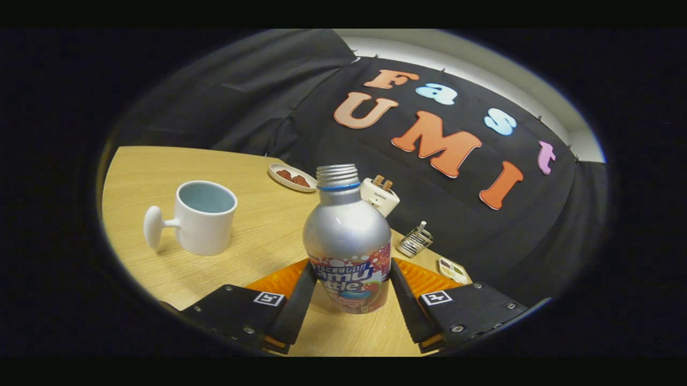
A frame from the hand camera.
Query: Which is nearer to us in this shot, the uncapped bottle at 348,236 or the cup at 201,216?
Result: The uncapped bottle.
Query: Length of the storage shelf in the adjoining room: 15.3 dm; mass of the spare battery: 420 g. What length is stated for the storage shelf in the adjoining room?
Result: The stated length of the storage shelf is 15.3 dm.
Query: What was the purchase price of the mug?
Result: The photo cannot show that.
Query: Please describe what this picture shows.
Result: A wide-angle view shows a gripper around an open silver bottle on a wooden table, with a white mug to the left and colourful letters reading "Fast UMI" on a black curtain behind.
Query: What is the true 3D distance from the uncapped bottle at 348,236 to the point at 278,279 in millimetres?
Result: 64 millimetres.
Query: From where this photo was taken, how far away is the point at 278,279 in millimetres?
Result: 107 millimetres.
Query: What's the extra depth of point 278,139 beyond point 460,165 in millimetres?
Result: 230 millimetres.
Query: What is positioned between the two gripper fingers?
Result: A silver bottle with a printed label.
